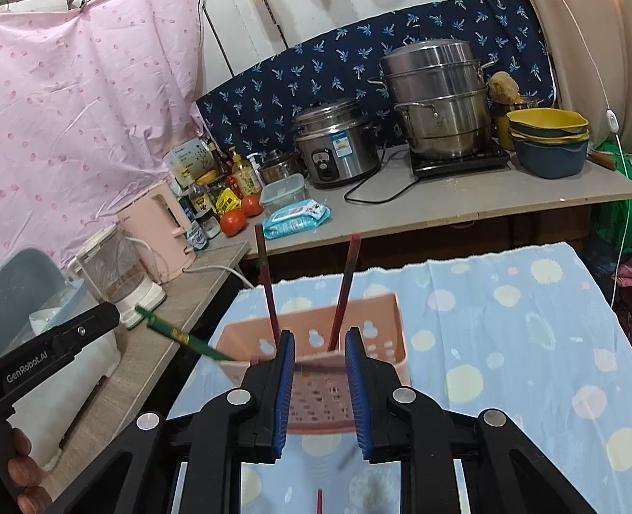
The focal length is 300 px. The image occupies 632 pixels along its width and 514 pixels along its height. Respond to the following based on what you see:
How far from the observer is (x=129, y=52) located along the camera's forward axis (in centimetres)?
76.8

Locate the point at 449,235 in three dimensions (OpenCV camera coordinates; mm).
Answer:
(338, -55, 706)

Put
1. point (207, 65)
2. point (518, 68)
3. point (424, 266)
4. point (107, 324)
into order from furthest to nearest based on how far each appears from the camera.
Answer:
point (207, 65)
point (518, 68)
point (424, 266)
point (107, 324)

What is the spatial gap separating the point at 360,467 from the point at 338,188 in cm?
80.3

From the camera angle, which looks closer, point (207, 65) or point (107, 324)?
point (107, 324)

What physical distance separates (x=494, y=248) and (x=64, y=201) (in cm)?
119.2

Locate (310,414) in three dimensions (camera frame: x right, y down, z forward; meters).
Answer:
(-0.006, 0.172, 0.296)

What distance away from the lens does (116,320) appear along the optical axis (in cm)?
16.5

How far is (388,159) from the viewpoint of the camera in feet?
3.353

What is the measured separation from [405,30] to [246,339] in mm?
1079

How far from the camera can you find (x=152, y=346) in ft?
1.683

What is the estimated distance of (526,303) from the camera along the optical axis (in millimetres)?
355

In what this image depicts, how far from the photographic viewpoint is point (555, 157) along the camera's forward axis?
0.506 metres

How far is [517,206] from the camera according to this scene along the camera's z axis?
51.9cm

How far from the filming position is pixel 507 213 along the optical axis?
532 millimetres

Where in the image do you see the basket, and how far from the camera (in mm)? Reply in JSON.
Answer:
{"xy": [384, 327], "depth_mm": 298}

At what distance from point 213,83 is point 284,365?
145.1cm

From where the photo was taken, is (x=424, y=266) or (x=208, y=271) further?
(x=208, y=271)
